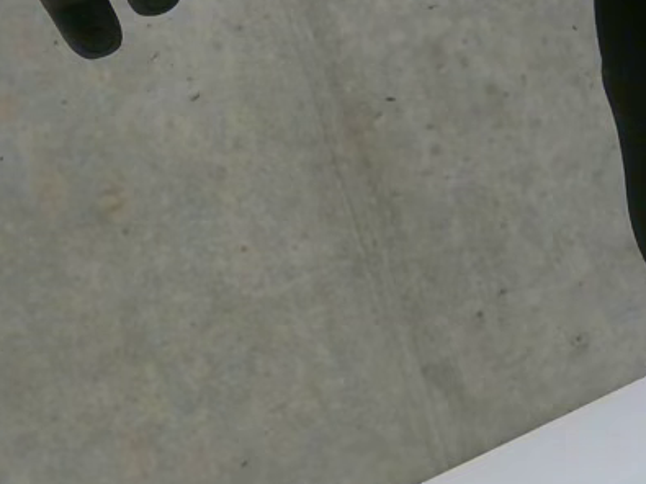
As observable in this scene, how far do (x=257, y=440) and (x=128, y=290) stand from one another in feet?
0.691

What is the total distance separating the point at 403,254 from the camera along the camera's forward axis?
73.4cm

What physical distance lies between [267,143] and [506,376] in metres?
0.391

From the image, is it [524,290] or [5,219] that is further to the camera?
[524,290]

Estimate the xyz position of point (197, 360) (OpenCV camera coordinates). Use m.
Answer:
(-0.131, 0.124, 0.688)

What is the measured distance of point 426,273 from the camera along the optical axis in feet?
2.427

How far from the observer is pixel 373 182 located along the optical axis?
2.379 feet

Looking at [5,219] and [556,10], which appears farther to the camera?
[556,10]

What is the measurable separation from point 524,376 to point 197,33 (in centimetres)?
54.5

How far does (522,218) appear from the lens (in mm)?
764

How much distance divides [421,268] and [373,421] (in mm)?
178

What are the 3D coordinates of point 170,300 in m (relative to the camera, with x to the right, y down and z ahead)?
(-0.158, 0.060, 0.681)

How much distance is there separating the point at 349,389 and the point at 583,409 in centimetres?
29.0

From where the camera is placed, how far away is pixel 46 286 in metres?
0.656

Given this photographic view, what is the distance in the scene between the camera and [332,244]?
28.20 inches

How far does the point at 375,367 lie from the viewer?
2.393 feet

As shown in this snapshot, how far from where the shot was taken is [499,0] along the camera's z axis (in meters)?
0.754

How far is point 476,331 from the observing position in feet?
2.474

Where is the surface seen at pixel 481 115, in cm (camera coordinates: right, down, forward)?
(18.9, -15.1, 75.1)

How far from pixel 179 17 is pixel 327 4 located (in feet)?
0.542
